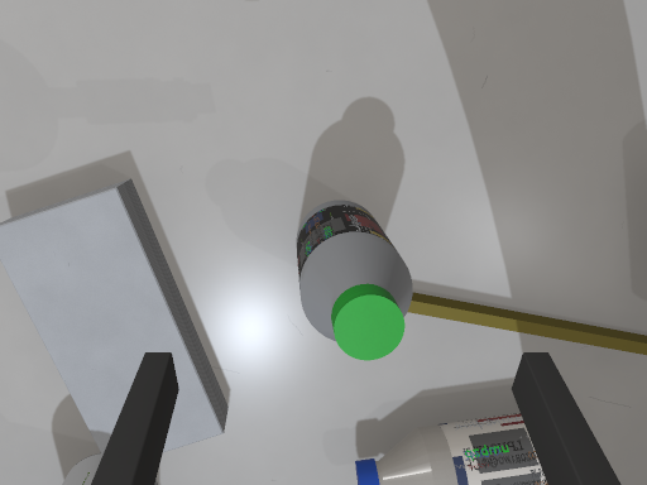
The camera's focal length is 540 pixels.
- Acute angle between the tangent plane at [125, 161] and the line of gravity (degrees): 90
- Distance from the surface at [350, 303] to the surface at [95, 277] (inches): 7
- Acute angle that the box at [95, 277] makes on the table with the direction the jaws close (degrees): 72
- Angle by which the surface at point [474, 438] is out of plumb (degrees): 15
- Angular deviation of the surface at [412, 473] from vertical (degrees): 37
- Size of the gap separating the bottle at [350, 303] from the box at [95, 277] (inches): 3
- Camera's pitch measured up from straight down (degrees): 17
